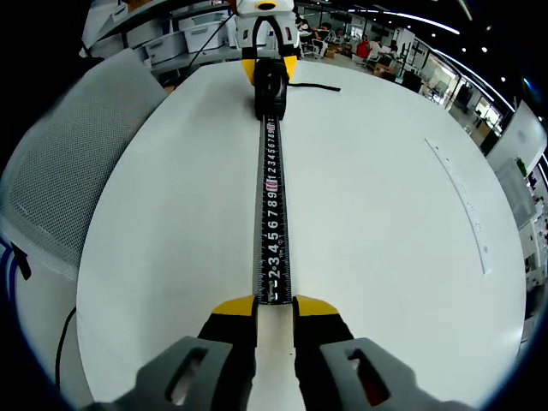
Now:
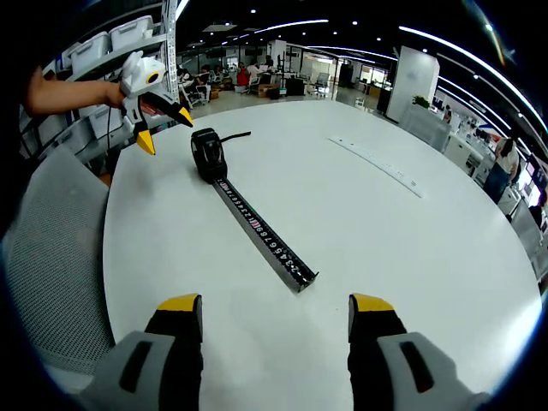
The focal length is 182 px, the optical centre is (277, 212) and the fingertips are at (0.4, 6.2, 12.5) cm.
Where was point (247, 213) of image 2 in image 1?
[273, 168]
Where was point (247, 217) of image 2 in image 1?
[269, 172]
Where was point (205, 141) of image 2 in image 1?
[265, 69]
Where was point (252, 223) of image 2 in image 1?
[269, 182]
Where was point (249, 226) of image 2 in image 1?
[262, 184]
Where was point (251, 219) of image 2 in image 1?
[271, 177]
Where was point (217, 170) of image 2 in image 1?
[272, 108]
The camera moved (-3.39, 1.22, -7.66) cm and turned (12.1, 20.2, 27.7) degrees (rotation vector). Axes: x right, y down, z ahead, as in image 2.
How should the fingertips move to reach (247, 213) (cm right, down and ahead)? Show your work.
In image 1: (273, 168)
Lens distortion: small
Corrected for the turn = (273, 168) rotated by (-12.1, -20.2, -27.7) degrees = (196, 227)
Shift in x = 196 - 247 = -51 px
Pixels from centre = 196 - 277 = -81 px
Depth = (focal length * move right - pixels from centre * move ahead) / shift = (182 * (-3.39) - (-81) * (-7.66)) / (-51) = (-616.98 - 620.46) / (-51) = -1237.44 / (-51) = 24.3 cm
Right of the camera = (x - centre x) * depth / focal length = (247 - 277) * 24.3 / 182 = -4.0 cm
Down from the camera = (y - centre y) * depth / focal length = (213 - 212) * 24.3 / 182 = 0.1 cm
Offset = (right, down, depth) - fingertips = (-4.0, 0.1, 24.3) - (0.4, 6.2, 12.5) = (-4.4, -6.1, 11.8) cm
Would the fingertips close on that exact spot? no
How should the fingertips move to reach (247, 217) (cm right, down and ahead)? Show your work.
In image 1: (269, 172)
Lens distortion: small
Corrected for the turn = (269, 172) rotated by (-12.1, -20.2, -27.7) degrees = (194, 233)
Shift in x = 194 - 247 = -53 px
Pixels from centre = 194 - 277 = -83 px
Depth = (focal length * move right - pixels from centre * move ahead) / shift = (182 * (-3.39) - (-83) * (-7.66)) / (-53) = (-616.98 - 635.78) / (-53) = -1252.76 / (-53) = 23.6 cm
Right of the camera = (x - centre x) * depth / focal length = (247 - 277) * 23.6 / 182 = -3.9 cm
Down from the camera = (y - centre y) * depth / focal length = (217 - 212) * 23.6 / 182 = 0.6 cm
Offset = (right, down, depth) - fingertips = (-3.9, 0.6, 23.6) - (0.4, 6.2, 12.5) = (-4.3, -5.6, 11.1) cm
Would the fingertips close on that exact spot? no
